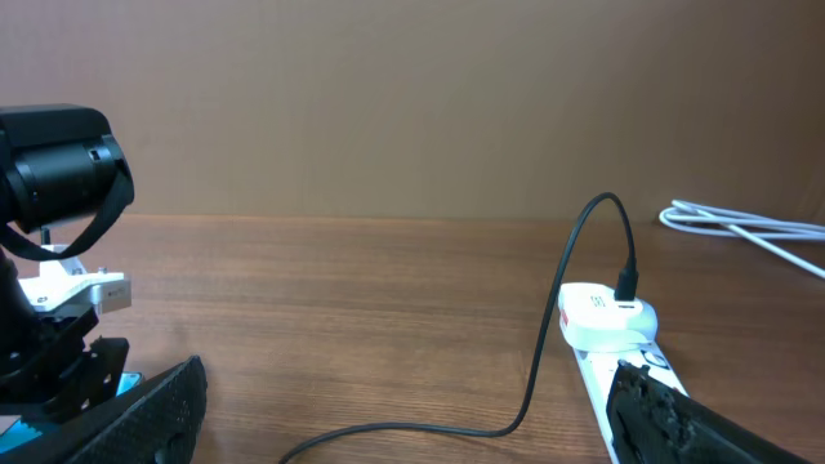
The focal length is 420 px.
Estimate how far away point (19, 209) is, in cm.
21.9
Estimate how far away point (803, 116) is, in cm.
53.7
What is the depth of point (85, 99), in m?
0.610
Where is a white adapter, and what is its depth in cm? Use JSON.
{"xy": [609, 326], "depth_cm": 32.5}
